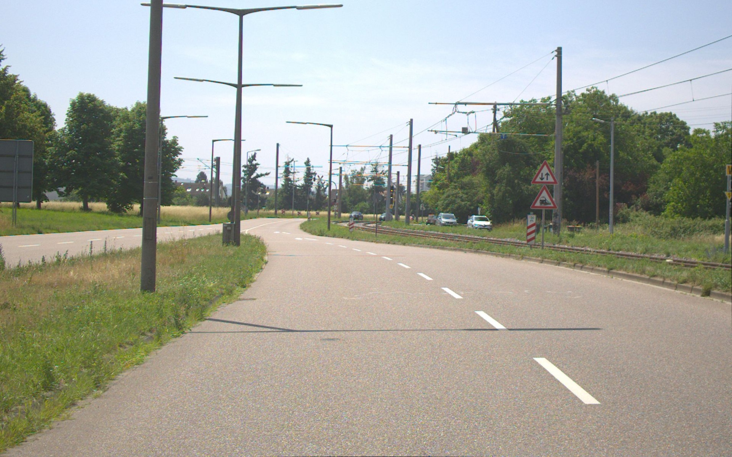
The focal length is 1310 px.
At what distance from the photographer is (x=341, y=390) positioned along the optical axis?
35.0ft

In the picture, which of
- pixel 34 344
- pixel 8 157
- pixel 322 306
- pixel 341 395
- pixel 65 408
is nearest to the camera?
pixel 65 408

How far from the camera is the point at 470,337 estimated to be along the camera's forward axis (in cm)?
1480

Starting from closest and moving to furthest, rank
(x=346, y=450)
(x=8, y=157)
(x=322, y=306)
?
(x=346, y=450) < (x=322, y=306) < (x=8, y=157)

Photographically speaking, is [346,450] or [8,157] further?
[8,157]

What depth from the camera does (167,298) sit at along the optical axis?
17.9m

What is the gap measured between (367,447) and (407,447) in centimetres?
25

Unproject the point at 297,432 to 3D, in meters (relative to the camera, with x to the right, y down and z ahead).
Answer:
(-0.44, 1.38, 8.71)

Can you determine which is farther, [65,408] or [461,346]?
[461,346]

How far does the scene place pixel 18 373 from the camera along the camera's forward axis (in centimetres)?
978

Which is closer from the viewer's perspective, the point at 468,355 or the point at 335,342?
the point at 468,355

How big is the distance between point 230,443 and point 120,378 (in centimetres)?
332

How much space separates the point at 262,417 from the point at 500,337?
590cm

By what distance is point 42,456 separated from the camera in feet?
25.8

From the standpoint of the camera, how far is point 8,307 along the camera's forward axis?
1554 cm

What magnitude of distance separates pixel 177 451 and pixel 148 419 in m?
1.22

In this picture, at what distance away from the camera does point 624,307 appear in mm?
19020

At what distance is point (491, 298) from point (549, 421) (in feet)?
40.2

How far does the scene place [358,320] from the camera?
57.0ft

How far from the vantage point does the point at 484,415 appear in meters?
9.42

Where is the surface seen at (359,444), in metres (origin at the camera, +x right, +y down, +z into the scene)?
(-0.03, 1.41, 8.38)

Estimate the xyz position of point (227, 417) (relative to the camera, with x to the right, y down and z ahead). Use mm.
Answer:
(-974, 1372, 9327)

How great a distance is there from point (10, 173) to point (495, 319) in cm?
5241
